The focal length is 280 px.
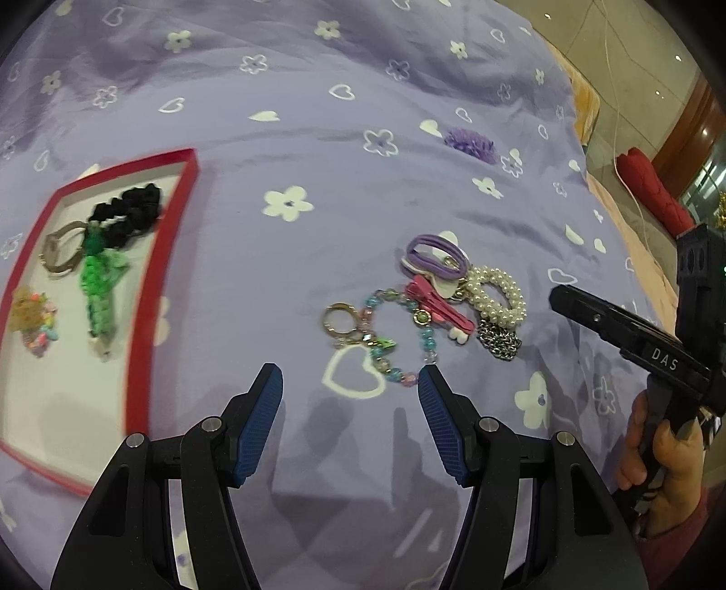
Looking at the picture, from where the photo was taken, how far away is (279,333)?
6.59 inches

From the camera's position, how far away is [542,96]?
41.2 cm

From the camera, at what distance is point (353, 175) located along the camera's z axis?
0.253 metres

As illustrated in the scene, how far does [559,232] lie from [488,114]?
0.313 meters

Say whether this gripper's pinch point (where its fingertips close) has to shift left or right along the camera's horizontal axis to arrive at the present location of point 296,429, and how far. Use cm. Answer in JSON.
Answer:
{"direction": "left", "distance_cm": 2.9}

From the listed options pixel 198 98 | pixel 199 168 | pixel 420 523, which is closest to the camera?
pixel 420 523

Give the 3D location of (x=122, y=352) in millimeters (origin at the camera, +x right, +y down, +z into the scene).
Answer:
(-151, 36, 138)

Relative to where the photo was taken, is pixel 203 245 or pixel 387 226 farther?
pixel 387 226

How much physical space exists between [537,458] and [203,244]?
0.754 ft

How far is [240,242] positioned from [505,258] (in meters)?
0.241

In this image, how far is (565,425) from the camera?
149 mm

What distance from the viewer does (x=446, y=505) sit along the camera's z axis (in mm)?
122

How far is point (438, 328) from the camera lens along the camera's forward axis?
19.1cm

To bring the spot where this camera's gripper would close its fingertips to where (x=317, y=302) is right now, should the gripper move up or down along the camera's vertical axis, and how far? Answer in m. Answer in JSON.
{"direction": "up", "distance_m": 0.032}

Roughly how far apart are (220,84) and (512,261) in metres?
0.437

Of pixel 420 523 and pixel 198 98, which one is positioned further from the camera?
pixel 198 98

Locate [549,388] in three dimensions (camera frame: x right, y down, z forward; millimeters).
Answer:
(150, 68, 164)

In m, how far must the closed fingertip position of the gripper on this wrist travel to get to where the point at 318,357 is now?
0.039

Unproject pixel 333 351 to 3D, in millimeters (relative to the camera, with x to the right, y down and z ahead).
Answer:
(-11, 32, 168)

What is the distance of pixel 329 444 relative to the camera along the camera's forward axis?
13.7 centimetres

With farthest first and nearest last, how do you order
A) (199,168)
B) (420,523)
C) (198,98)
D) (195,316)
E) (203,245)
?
(198,98) → (199,168) → (203,245) → (195,316) → (420,523)

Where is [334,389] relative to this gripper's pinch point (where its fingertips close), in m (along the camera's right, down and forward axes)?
(-0.009, 0.017, 0.024)

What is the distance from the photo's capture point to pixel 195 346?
151 mm

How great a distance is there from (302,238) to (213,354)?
0.107 m

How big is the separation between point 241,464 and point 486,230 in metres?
0.284

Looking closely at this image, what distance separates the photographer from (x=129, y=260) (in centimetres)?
17.2
